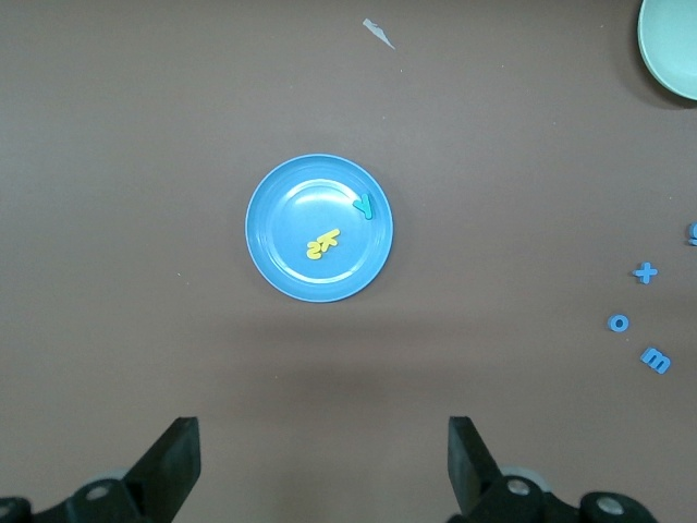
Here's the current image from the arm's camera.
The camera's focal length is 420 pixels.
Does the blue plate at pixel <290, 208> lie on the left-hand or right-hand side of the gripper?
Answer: For the blue plate at pixel <290, 208>, it's left.
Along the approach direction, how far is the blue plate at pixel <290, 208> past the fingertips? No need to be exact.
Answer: Looks like 0.43 meters.
